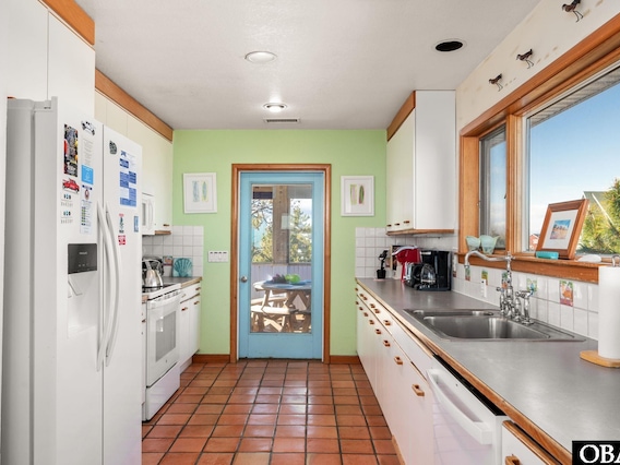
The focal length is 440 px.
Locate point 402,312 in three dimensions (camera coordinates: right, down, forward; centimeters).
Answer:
(50, 43, 240)

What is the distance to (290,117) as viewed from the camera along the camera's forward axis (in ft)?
13.5

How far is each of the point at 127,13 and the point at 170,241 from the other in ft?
9.02

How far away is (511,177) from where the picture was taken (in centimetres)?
253

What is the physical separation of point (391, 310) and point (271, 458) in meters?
1.11

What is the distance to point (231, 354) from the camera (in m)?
4.57

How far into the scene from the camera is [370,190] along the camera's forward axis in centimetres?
461

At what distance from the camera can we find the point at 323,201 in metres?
4.68

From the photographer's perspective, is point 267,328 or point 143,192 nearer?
point 143,192

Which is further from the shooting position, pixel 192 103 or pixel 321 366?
pixel 321 366

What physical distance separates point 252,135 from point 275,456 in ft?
10.2

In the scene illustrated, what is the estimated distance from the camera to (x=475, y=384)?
4.17 feet

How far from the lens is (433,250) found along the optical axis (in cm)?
350

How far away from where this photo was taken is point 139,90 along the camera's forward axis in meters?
3.33

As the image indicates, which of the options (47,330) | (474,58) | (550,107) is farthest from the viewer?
(474,58)

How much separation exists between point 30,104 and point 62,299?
2.33 feet

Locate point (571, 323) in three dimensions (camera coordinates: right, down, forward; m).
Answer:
(1.12, 0.39, 1.91)

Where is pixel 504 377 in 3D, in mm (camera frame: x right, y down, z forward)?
(559, 415, 1276)

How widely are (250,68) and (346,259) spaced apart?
7.61 ft

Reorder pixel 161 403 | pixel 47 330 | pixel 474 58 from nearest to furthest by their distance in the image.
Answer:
pixel 47 330 → pixel 474 58 → pixel 161 403

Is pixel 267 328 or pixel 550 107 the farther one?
pixel 267 328

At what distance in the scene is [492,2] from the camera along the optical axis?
6.91ft

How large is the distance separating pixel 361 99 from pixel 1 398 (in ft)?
9.97
